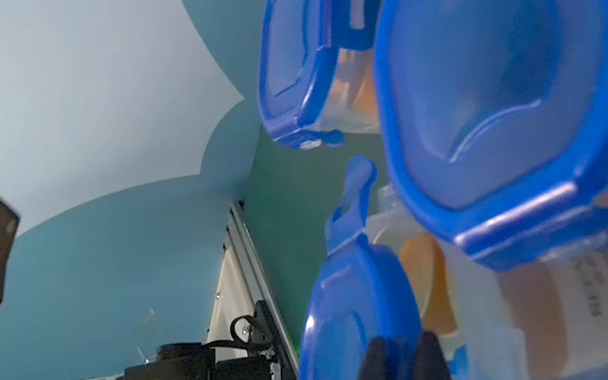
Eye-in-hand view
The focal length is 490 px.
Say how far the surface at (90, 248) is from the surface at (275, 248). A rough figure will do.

313 millimeters

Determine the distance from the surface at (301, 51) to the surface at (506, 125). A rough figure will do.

125 millimeters

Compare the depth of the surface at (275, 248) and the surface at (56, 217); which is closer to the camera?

The surface at (275, 248)

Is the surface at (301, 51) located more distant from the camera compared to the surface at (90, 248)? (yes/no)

No

